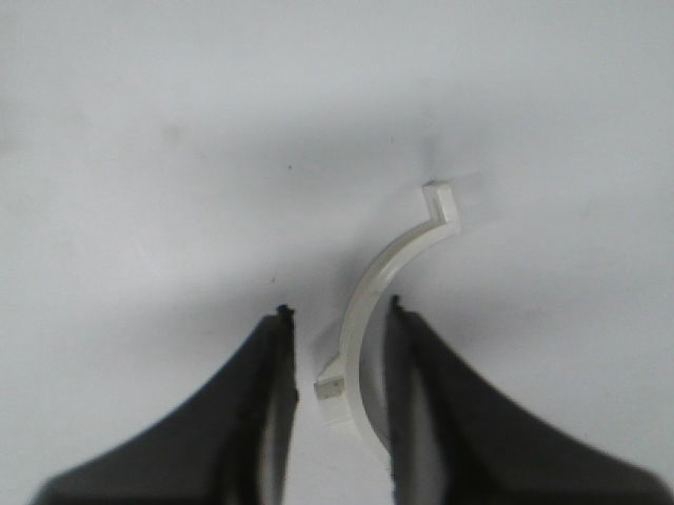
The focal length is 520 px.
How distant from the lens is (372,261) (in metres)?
0.221

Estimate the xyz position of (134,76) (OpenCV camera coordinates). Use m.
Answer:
(-0.080, -0.060, 0.205)

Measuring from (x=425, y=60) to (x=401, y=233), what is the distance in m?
0.073

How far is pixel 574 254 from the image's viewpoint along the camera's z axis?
231 mm

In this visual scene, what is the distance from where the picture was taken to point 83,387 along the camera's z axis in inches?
8.30

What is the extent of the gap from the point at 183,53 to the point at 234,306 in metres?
0.104

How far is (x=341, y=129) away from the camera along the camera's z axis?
216 mm

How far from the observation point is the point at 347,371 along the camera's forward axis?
20.7 cm

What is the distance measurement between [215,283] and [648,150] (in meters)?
0.198

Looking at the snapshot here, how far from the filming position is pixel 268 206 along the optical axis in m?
0.215

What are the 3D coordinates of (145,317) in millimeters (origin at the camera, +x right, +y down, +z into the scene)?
(-78, 36, 212)

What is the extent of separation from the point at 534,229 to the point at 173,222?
0.506ft

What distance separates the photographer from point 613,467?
0.210ft

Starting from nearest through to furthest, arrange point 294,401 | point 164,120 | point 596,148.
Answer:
1. point 294,401
2. point 164,120
3. point 596,148

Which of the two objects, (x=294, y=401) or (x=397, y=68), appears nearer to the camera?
(x=294, y=401)

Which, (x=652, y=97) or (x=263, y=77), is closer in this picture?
(x=263, y=77)

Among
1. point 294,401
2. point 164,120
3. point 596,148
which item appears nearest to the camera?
point 294,401

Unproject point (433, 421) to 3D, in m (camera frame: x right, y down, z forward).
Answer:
(0.015, 0.029, 0.079)

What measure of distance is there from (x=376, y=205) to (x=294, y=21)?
3.24 inches

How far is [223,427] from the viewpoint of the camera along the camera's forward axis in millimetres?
72

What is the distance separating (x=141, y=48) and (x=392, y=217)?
0.397 feet

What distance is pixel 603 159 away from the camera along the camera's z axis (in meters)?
0.230

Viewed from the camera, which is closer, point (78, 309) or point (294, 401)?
point (294, 401)
